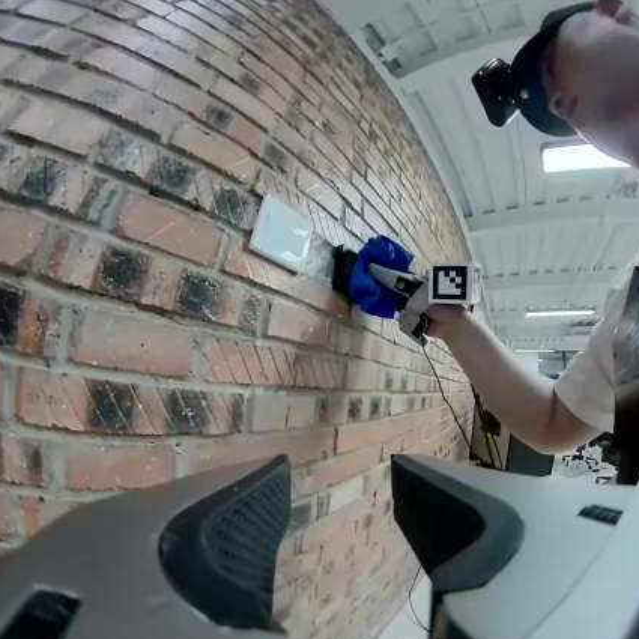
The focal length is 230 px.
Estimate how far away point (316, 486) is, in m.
0.347
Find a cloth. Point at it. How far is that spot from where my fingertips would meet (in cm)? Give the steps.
Where the fingertips would meet: pixel (350, 449), depth ≈ 11.0 cm
Cloth: pixel (378, 299), depth ≈ 40.5 cm
Ahead = object depth − fingertip depth = 40.5 − 11.0 = 29.5 cm
Right of the fingertips ≈ 7.1 cm
Down from the fingertips ≈ -13.7 cm
Total distance = √(ahead² + right² + down²) = √(29.5² + 7.1² + (-13.7)²) = 33.3 cm
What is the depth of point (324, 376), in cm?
36.4
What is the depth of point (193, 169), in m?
0.200
